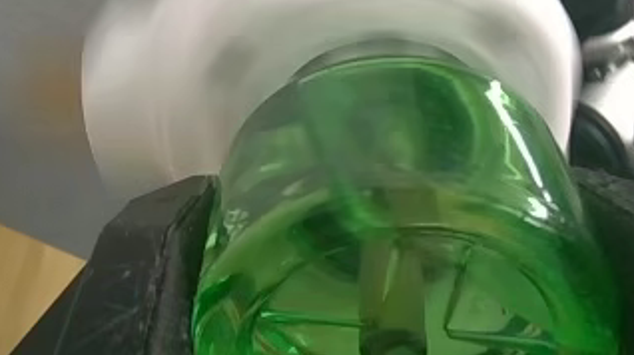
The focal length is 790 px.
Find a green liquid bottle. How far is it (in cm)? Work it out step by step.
Pixel: (407, 312)
Opposite edges: (204, 264), (603, 264)
Size in the image = 603 - 204 = 399 px
Physical size ≈ 3.9 cm
Depth = focal length * physical size / size in the image = 790 * 3.9 / 399 = 7.7 cm
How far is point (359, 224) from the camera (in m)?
0.074
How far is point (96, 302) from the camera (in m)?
0.069
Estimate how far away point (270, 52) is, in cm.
10.3
